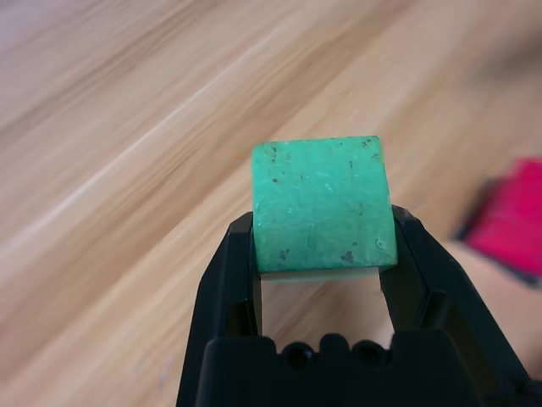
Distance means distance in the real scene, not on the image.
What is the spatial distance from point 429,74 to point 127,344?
0.289 meters

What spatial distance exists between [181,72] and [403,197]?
0.229 meters

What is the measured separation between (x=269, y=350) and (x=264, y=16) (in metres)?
0.350

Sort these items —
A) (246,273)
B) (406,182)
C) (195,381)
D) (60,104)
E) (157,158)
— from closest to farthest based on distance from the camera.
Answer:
(195,381) < (246,273) < (406,182) < (157,158) < (60,104)

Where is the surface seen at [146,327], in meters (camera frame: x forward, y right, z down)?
(0.203, -0.076, 0.075)

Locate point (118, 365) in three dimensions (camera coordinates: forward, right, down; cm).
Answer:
(19.3, -8.9, 9.4)

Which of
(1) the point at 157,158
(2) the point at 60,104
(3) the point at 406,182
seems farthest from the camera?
(2) the point at 60,104

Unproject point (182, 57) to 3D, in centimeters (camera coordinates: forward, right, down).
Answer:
(32.6, -8.7, -14.2)

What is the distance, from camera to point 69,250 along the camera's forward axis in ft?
0.780

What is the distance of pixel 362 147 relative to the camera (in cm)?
11.1

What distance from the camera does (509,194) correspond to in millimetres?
175

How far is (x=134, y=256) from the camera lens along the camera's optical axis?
228 millimetres

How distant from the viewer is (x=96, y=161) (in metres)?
0.277

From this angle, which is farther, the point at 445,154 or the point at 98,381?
the point at 445,154

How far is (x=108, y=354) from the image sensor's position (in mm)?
197

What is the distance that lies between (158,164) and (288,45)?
16.2 cm

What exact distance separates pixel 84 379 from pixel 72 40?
0.340m

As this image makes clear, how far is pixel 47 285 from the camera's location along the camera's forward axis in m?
0.226

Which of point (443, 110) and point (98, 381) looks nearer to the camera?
point (98, 381)

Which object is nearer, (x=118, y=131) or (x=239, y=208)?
(x=239, y=208)

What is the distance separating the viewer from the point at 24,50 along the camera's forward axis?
0.361 metres

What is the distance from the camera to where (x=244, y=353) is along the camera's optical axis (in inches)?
2.40
